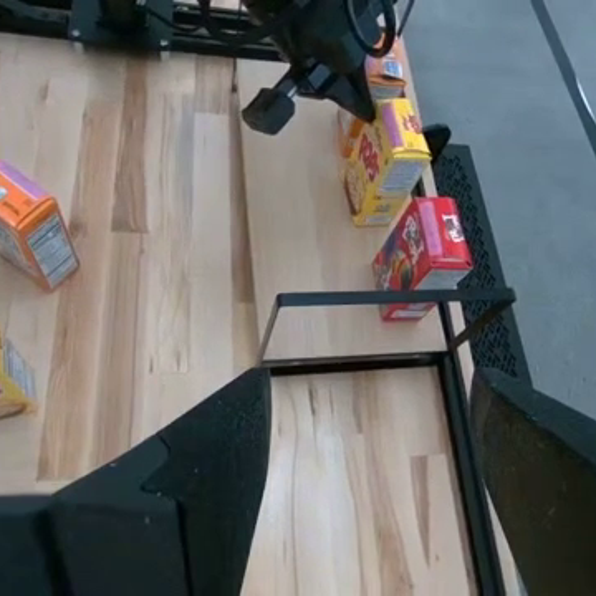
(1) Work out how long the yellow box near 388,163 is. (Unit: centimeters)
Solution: 13.0 cm
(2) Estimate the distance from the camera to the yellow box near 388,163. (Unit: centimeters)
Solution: 51.8 cm
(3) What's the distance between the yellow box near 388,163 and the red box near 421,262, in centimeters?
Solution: 10.8 cm
